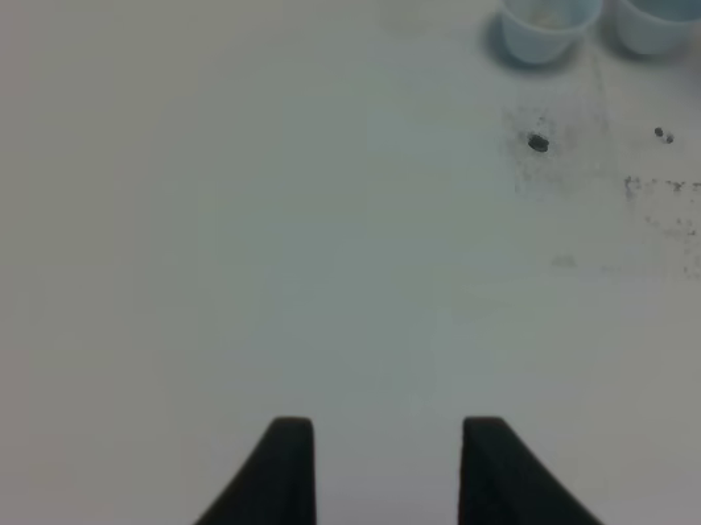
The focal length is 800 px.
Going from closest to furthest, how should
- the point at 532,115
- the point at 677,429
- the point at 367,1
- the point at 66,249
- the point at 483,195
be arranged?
the point at 677,429, the point at 66,249, the point at 483,195, the point at 532,115, the point at 367,1

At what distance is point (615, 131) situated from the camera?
44.8cm

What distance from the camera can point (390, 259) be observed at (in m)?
0.399

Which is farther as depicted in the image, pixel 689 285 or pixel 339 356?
pixel 689 285

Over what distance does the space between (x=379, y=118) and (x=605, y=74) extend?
140 mm

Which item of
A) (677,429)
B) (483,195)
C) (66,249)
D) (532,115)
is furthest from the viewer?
(532,115)

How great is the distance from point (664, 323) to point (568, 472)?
93 millimetres

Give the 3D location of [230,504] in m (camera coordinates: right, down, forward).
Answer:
(-0.014, 0.028, 0.094)

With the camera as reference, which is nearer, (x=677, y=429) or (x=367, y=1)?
(x=677, y=429)

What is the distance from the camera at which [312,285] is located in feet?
1.277

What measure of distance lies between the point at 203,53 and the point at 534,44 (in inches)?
7.31

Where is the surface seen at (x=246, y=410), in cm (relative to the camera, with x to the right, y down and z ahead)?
(-4.6, 6.6, 35.7)

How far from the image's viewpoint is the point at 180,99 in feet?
1.447

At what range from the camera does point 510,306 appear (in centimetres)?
38.9

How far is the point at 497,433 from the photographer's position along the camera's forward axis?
0.112 meters

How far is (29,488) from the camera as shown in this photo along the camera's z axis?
0.336m

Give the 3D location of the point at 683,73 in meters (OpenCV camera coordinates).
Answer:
(0.198, -0.113, 0.473)

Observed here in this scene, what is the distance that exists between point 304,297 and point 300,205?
53mm

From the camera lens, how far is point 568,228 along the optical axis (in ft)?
1.358

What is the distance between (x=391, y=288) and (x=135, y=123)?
0.542 feet

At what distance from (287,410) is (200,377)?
0.138 feet

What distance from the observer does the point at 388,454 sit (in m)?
0.350
